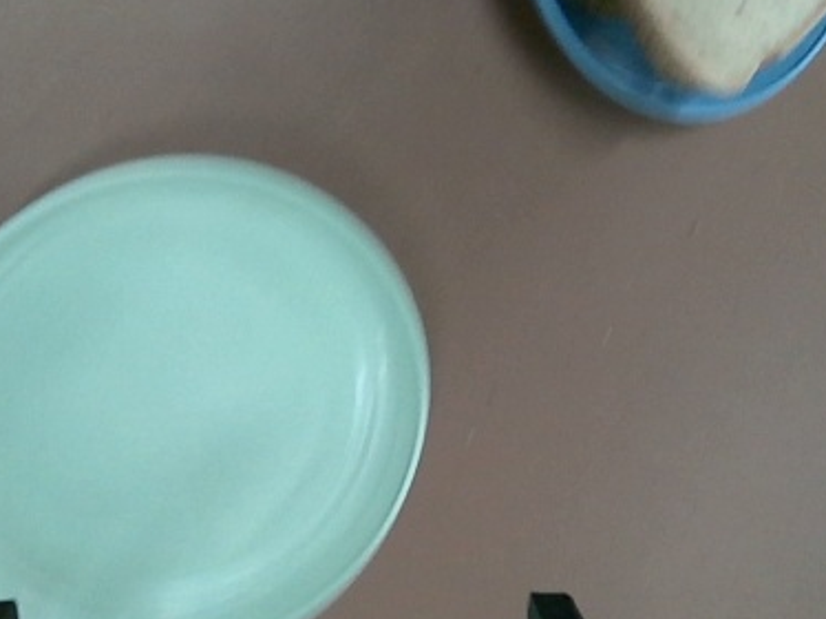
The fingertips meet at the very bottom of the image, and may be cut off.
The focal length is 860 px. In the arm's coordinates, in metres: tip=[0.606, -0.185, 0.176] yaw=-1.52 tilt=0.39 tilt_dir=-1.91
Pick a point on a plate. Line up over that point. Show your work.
Plate: at (157, 414)
Spot straight below the gripper: (140, 357)
Error right in the image ~ 0.005 m
Error up in the image ~ -0.024 m
Image right, in the arm's axes = (cos(yaw), sin(yaw)) = (cos(-1.52), sin(-1.52)) = (0.051, -0.999)
Image up, in the arm's axes = (-sin(yaw), cos(yaw)) = (0.999, 0.051)
Move = error right * image right + error up * image up = 0.005 * (0.051, -0.999) + (-0.024) * (0.999, 0.051) = (-0.024, -0.006) m
Goal = tip + move = (0.606, -0.185) + (-0.024, -0.006) = (0.582, -0.191) m
Length of the move = sqrt((-0.024)**2 + (-0.006)**2) = 0.025 m
Already lined up (within 0.02 m)? 0.025 >= 0.02, so no
